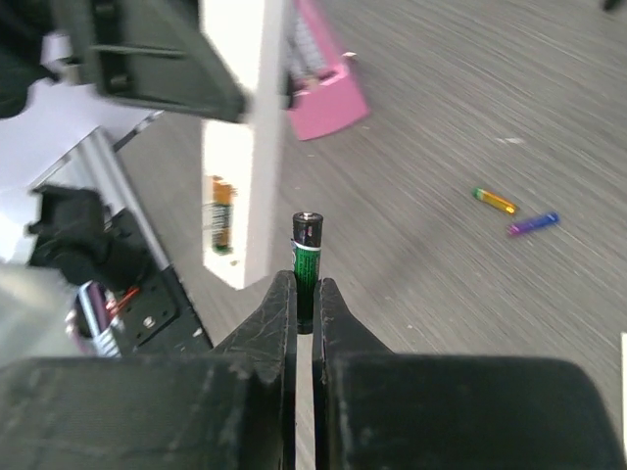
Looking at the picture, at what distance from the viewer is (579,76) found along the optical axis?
42.5cm

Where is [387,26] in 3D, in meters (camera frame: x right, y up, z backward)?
(0.098, 0.275, -0.557)

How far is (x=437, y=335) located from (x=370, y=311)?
2.58 inches

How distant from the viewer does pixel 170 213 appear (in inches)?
22.30

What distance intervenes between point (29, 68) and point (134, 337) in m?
0.319

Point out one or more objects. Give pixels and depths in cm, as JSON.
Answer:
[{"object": "seated battery", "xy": [221, 216], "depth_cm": 21.0}, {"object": "dark battery", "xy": [308, 257], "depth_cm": 13.7}]

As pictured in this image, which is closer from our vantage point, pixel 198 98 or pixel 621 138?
pixel 198 98

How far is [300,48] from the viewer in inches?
17.42

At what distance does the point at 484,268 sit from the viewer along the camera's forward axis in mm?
383

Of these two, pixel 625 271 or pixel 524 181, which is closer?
pixel 625 271

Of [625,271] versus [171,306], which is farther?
[171,306]

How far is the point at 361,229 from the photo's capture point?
447 mm

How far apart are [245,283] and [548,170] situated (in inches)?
12.75

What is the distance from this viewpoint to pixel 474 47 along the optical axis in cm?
49.0

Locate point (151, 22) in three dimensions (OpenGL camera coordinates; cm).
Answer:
(-6.8, 9.0, -17.8)

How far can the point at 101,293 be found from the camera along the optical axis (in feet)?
1.828

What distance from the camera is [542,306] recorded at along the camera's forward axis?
35.2cm

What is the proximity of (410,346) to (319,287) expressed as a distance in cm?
27.9
